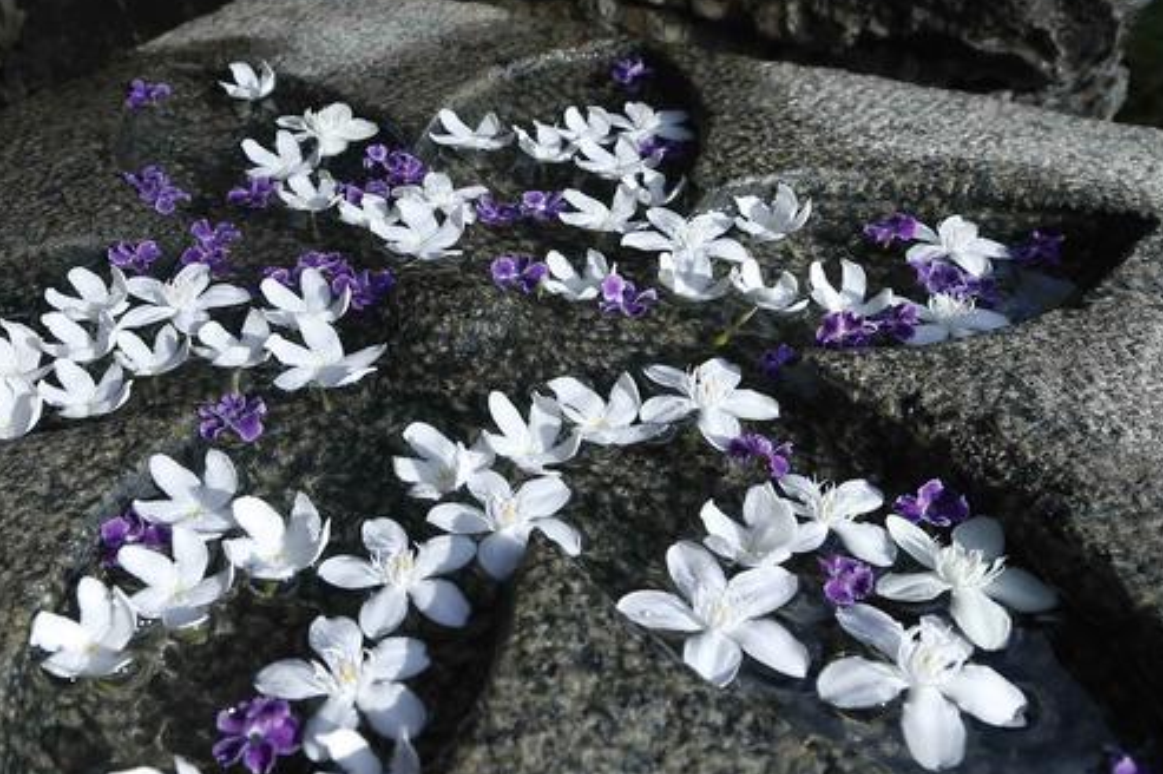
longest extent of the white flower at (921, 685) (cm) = 4.2
